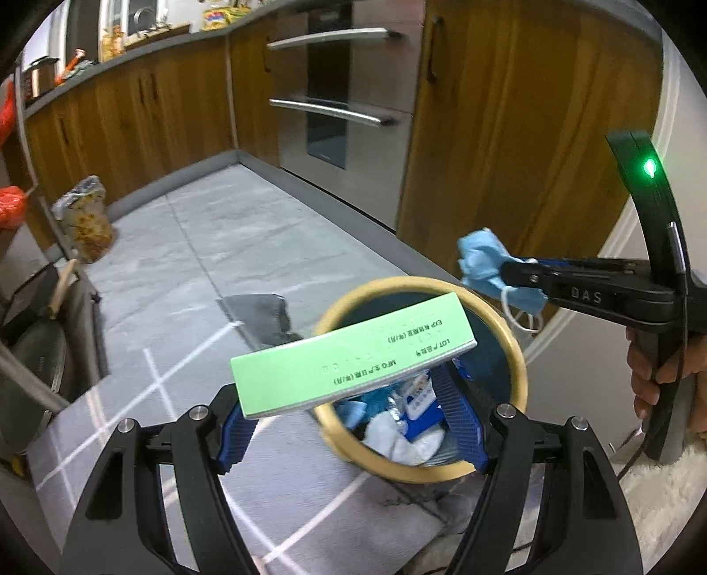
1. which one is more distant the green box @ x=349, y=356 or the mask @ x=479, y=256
The mask.
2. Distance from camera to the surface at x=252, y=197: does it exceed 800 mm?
Yes.
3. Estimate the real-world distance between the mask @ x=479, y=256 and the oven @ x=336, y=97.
Roughly 633 mm.
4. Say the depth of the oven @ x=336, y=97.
Roughly 587 mm.
